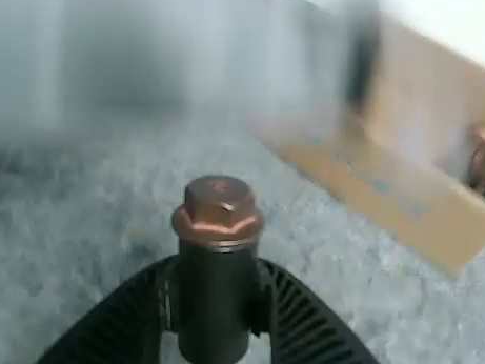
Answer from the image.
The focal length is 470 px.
Give me the depth of the black sleeve near x=211, y=275.
=> 4.0 inches.
Can you tell how far the copper bolt near x=217, y=212 is from the camera?
=> 3.7 inches.
In three-dimensional space, how far apart are the copper bolt near x=217, y=212 and the black sleeve near x=211, y=275?
=> 0.6 inches.
Which lies at a shorter distance from the camera: the point at x=444, y=142 or the point at x=187, y=258?
=> The point at x=187, y=258.
